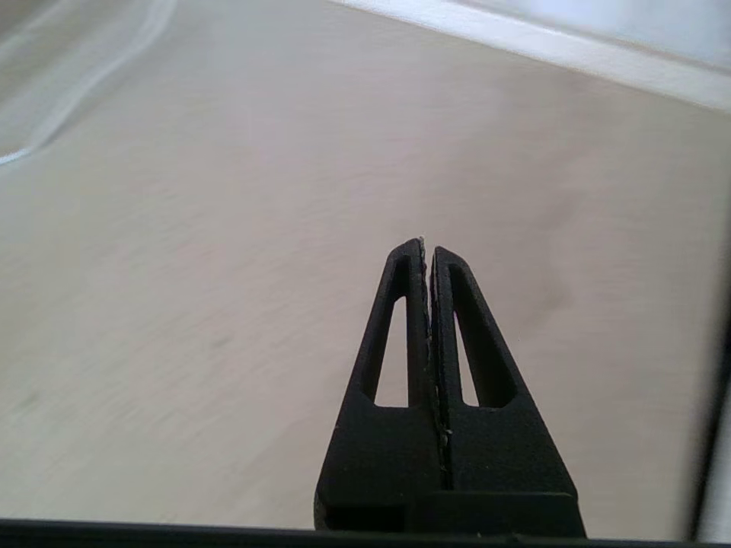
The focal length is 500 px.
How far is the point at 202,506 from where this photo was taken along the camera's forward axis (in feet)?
1.180

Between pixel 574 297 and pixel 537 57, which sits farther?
pixel 537 57

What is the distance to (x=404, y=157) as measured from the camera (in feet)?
1.697

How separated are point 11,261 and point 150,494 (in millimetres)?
277

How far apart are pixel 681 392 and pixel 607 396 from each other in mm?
61

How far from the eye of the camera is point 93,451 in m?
0.382

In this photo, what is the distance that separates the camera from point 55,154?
54.7 centimetres

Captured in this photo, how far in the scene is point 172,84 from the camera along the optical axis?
23.15 inches

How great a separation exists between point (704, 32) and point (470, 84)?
9.60 inches

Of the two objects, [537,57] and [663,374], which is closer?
[663,374]

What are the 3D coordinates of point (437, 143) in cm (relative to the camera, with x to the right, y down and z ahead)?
(7.7, -13.9, 52.7)

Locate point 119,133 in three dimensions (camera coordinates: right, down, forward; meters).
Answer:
(-0.274, -0.156, 0.555)

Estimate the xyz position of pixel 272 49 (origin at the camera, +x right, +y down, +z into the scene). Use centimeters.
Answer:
(-11.4, -27.4, 60.9)

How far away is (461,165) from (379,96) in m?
0.133

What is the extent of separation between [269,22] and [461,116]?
285 millimetres

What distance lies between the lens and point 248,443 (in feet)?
1.247

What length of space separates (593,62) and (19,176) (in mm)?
657

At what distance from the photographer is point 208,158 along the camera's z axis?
1.726 feet

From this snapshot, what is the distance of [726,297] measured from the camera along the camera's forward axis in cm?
42.9

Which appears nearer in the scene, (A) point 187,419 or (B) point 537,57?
(A) point 187,419

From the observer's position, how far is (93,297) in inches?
17.77
